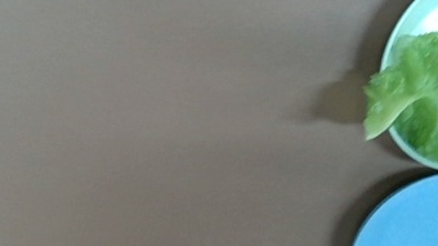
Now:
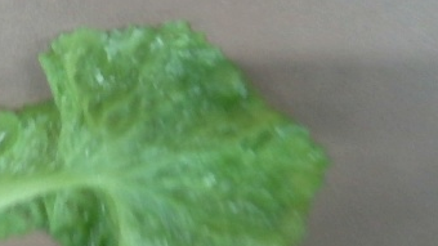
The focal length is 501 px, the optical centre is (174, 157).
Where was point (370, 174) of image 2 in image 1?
[157, 151]
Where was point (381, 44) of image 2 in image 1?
[161, 98]
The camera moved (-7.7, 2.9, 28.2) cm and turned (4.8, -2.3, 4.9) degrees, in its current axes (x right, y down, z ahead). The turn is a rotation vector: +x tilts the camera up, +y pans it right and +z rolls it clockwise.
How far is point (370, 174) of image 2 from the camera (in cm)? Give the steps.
In image 1: (157, 151)
Lens distortion: small
With the camera's turn undone = (157, 151) rotated by (-4.8, 2.3, -4.9) degrees = (178, 194)
Parallax in x = 178 - 370 = -192 px
Pixels from centre = 178 - 174 = 4 px
Depth = (focal length * move right - pixels from centre * move ahead) / parallax = (501 * (-7.7) - 4 * 28.2) / (-192) = (-3857.7 - 112.8) / (-192) = -3970.5 / (-192) = 20.7 cm
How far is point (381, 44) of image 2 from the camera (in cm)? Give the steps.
In image 1: (161, 98)
Lens distortion: small
With the camera's turn undone = (161, 98) rotated by (-4.8, 2.3, -4.9) degrees = (178, 141)
Parallax in x = 178 - 381 = -203 px
Pixels from centre = 178 - 174 = 4 px
Depth = (focal length * move right - pixels from centre * move ahead) / parallax = (501 * (-7.7) - 4 * 28.2) / (-203) = (-3857.7 - 112.8) / (-203) = -3970.5 / (-203) = 19.6 cm
